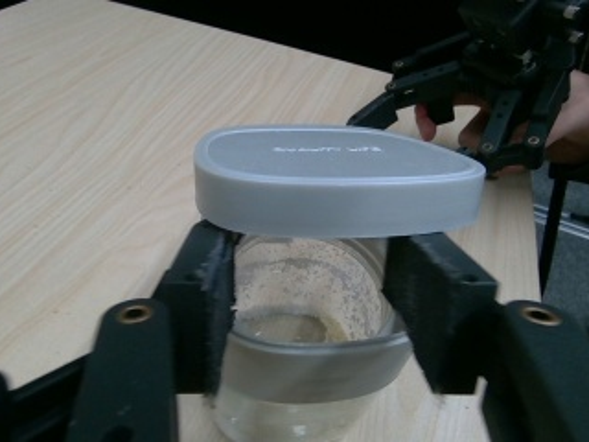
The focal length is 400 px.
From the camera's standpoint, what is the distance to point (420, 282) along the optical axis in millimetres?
84

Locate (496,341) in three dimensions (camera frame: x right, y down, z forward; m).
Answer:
(0.034, 0.021, 0.070)

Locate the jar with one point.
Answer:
(310, 323)

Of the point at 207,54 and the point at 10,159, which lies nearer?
the point at 10,159

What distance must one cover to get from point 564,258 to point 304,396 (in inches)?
49.46

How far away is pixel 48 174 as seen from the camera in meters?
0.28

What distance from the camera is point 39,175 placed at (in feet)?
0.90

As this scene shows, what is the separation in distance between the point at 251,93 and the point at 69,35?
22.6 cm

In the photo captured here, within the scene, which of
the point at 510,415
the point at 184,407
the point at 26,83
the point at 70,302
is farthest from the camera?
the point at 26,83

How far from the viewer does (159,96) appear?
14.22 inches

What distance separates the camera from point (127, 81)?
0.37 m

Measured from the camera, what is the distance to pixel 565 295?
1.03 meters

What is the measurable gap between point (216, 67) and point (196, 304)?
388mm

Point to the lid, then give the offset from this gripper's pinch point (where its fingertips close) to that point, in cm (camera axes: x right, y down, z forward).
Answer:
(332, 181), offset (0.3, -1.5, -3.3)

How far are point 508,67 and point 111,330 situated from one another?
27.0cm

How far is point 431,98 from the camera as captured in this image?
0.29 metres

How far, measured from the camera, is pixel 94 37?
1.403 feet

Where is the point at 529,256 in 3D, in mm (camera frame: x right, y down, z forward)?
(161, 25, 281)

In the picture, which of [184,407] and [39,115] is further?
[39,115]
